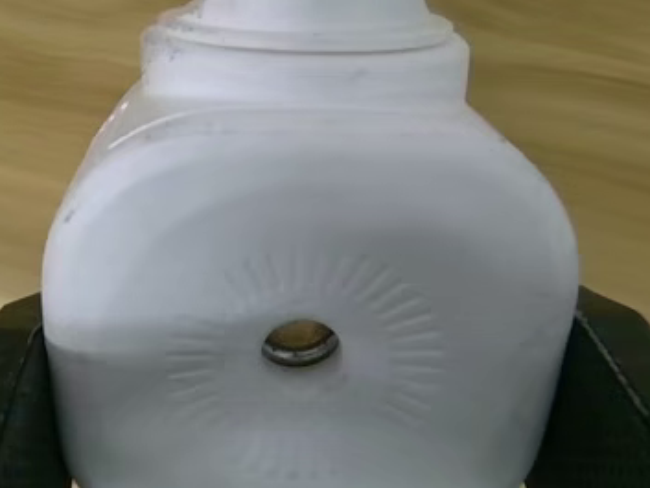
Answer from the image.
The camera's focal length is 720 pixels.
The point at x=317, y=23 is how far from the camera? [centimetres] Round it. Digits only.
7
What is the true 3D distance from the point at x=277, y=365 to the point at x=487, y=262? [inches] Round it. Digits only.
1
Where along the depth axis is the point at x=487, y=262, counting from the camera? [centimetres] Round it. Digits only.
7
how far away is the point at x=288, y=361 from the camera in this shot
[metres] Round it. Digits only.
0.08
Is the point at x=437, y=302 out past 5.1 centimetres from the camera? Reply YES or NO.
YES
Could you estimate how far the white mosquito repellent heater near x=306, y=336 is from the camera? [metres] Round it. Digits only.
0.08
